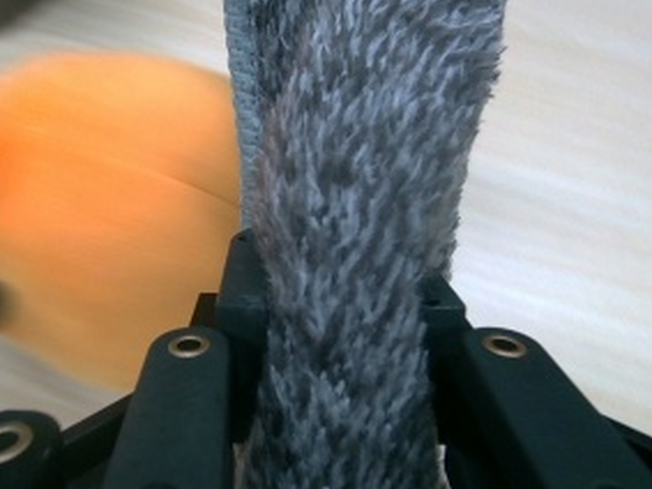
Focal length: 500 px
the grey furry cloth near (365, 187) distance to camera (centimetres)	7.2
the point at (609, 261) camera range (centimetres)	25.4
line length the point at (392, 379) to the grey furry cloth near (365, 187) (centimetres)	2.7
the point at (58, 381) vs the point at (93, 444) closest	point at (93, 444)
proximity winner the point at (392, 379) vs the point at (528, 118)	point at (392, 379)
